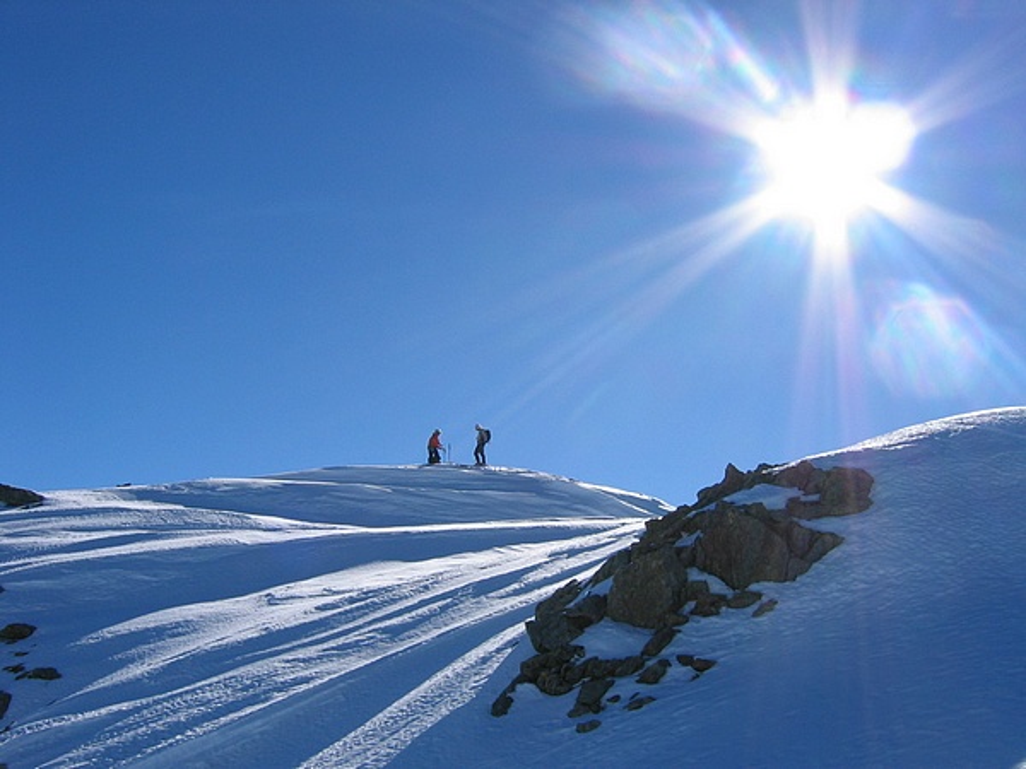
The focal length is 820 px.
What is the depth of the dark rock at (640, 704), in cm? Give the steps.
Opposite edges: (626, 705), (655, 699)
Actual size ≈ 34.4 cm
Size in pixels = √((655 - 626)² + (705 - 699)²) = 30 px
Depth = focal length · actual size / size in pixels = 820 · 34.4 / 30 = 940.3 cm
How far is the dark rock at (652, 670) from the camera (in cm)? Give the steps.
Opposite edges: (643, 684), (667, 659)
Actual size ≈ 40.6 cm
Size in pixels = √((667 - 643)² + (684 - 659)²) = 35 px
Depth = focal length · actual size / size in pixels = 820 · 40.6 / 35 = 951.2 cm
